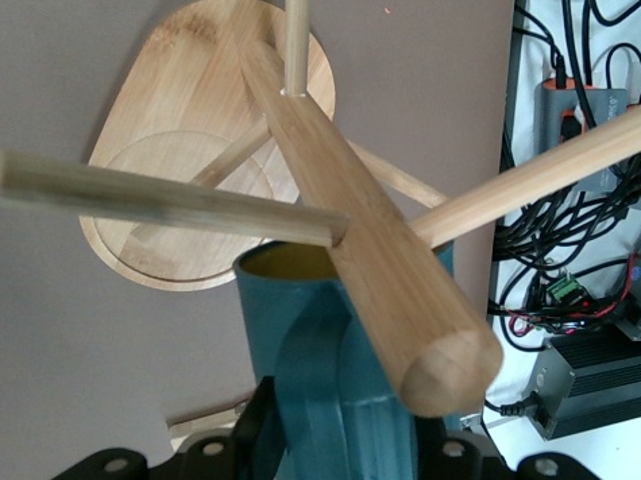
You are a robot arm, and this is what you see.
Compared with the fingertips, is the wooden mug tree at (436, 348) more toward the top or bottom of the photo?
Top.
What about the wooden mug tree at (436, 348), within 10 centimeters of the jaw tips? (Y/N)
Y.
